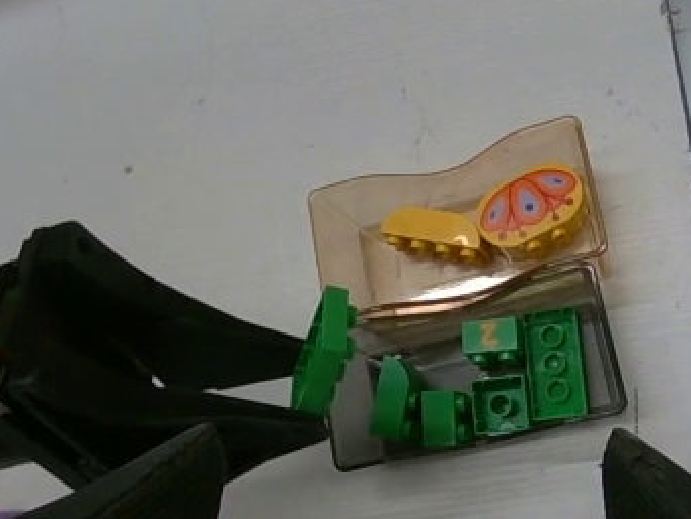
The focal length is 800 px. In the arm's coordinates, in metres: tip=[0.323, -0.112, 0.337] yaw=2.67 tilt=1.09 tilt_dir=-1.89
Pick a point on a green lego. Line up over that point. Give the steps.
Green lego: at (558, 384)
Going straight down, the gripper lands at: (591, 480)
Error right in the picture ~ -0.016 m
Error up in the picture ~ 0.054 m
Picture right, in the arm's axes = (cos(yaw), sin(yaw)) = (cos(2.67), sin(2.67)) = (-0.891, 0.454)
Picture up, in the arm's axes = (-sin(yaw), cos(yaw)) = (-0.454, -0.891)
Move = error right * picture right + error up * picture up = -0.016 * (-0.891, 0.454) + 0.054 * (-0.454, -0.891) = (-0.010, -0.055) m
Target = tip + move = (0.323, -0.112) + (-0.010, -0.055) = (0.313, -0.167) m
Distance to move = sqrt((-0.010)**2 + (-0.055)**2) = 0.056 m
Lined up already (within 0.02 m)? 0.056 >= 0.02, so no
